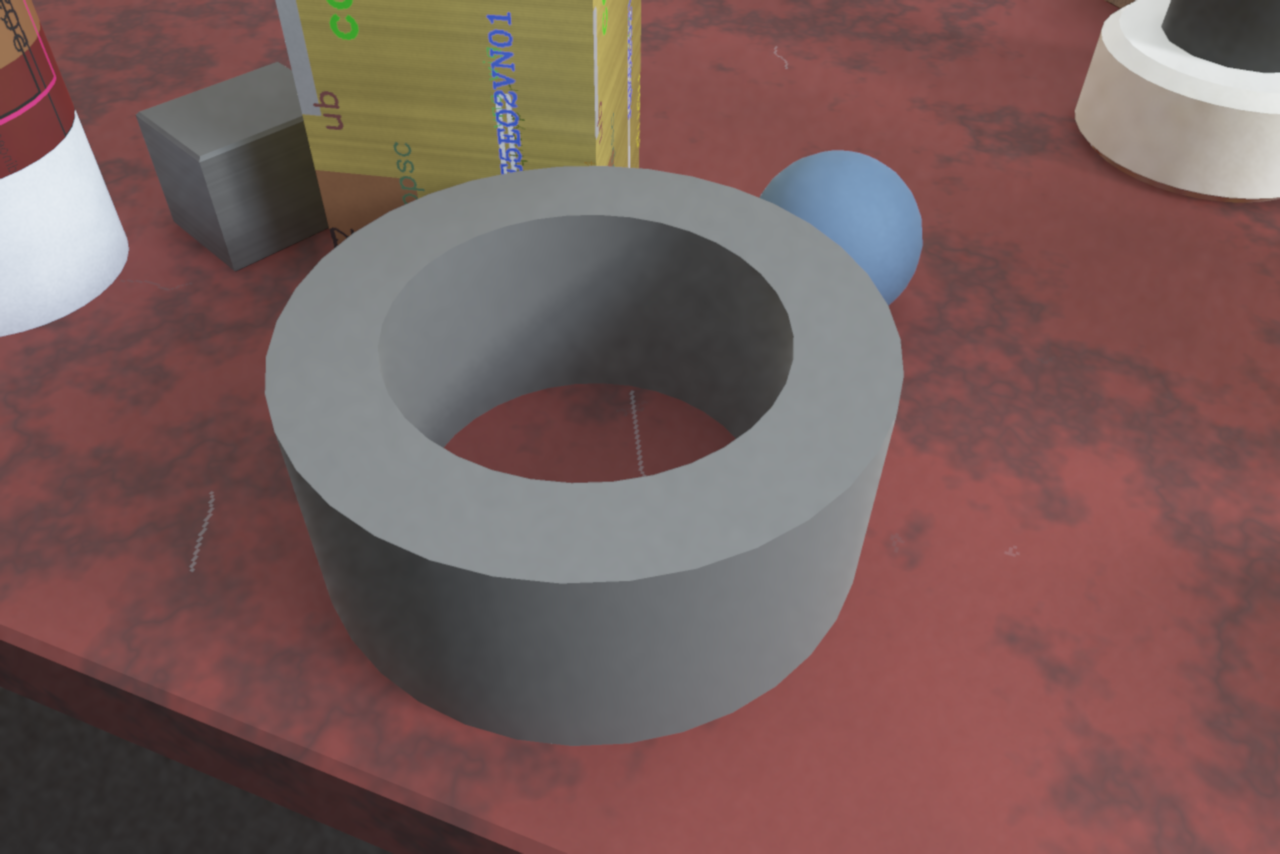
- Need to know the nearer one: the spot at pixel x=626, y=18 or the spot at pixel x=83, y=740.
- the spot at pixel x=626, y=18
- Tell me the distance from the camera to the block at pixel x=238, y=165. Report lengths in centimetres.
- about 27 cm
- Depth reading at the spot at pixel x=794, y=343 (centimetres)?
- about 19 cm
- Work out how far the spot at pixel x=853, y=245 is from the camera's viewpoint. Report lengths in centimetres.
- about 24 cm
- At what distance from the camera does the spot at pixel x=570, y=468 appear (centimetres)?
- about 23 cm
- How far off is the spot at pixel x=794, y=343 from the block at pixel x=238, y=165 (centimetres)?
- about 16 cm
